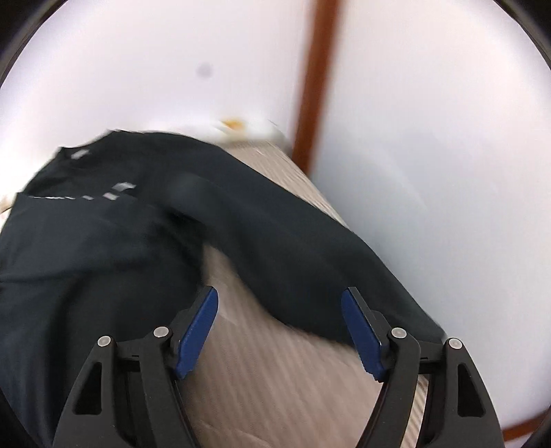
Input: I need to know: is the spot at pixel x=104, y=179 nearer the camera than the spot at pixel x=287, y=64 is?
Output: Yes
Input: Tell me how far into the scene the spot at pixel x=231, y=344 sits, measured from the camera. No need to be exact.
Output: ~7 in
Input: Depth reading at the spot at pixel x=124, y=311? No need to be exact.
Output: ~6 in
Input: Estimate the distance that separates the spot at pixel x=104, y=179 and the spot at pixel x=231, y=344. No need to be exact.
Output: ~15 in
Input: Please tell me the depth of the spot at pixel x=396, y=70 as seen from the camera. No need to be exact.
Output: ~10 in
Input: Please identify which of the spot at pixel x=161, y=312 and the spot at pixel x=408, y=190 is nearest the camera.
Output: The spot at pixel x=161, y=312
